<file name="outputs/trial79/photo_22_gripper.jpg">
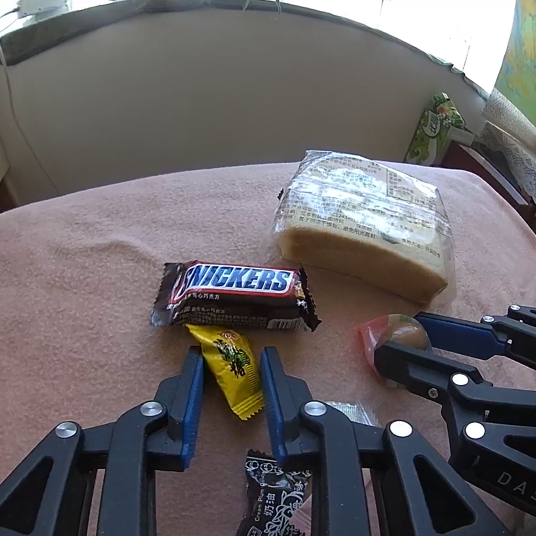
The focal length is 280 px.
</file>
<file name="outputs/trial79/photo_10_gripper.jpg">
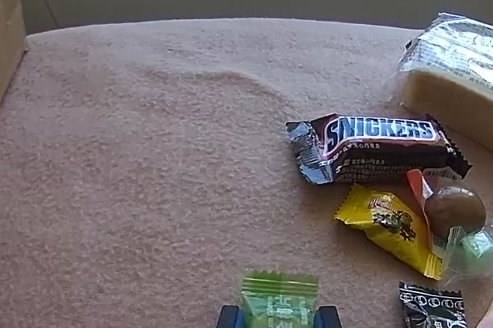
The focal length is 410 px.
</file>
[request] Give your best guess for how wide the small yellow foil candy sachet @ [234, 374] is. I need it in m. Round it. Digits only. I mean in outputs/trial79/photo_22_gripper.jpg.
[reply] 0.02
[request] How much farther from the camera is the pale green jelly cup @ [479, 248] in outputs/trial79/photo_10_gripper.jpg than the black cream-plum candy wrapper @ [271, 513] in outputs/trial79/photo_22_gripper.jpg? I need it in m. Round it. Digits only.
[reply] 0.06
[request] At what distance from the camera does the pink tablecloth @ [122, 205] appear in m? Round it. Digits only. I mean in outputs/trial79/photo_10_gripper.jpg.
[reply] 0.14
